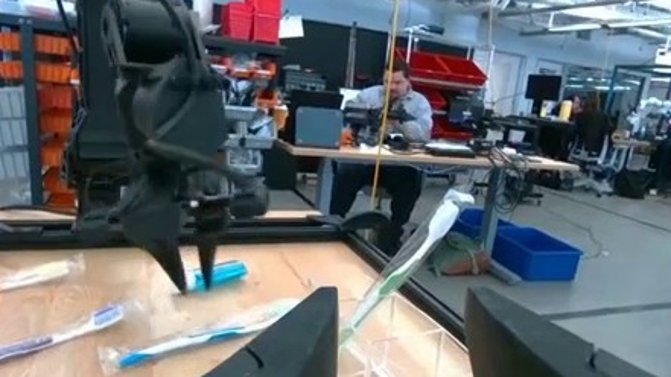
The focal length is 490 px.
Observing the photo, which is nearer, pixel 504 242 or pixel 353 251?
pixel 353 251

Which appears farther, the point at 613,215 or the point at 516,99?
the point at 516,99

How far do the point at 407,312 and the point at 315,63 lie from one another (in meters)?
4.477

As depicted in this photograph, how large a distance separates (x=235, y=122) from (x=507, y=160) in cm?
153.8

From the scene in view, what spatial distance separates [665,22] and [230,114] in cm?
540.7

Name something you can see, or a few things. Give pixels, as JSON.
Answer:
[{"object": "person", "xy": [397, 98]}]

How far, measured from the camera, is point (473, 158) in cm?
266.8

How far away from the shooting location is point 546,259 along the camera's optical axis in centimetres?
297.9

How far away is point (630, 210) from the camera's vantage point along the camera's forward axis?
5.048 meters

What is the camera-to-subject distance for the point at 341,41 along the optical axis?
4883mm

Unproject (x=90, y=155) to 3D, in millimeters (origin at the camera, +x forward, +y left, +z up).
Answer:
(630, 306, 40)

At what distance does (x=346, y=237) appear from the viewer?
800mm

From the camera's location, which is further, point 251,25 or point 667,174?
point 667,174

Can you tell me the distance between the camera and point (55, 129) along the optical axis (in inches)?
100.32

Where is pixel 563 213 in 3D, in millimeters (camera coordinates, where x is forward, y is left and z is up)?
(4809, -2276, -251)

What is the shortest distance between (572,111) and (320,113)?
3.793 metres

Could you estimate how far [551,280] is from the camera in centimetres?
302.3

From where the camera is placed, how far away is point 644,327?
2.488 meters
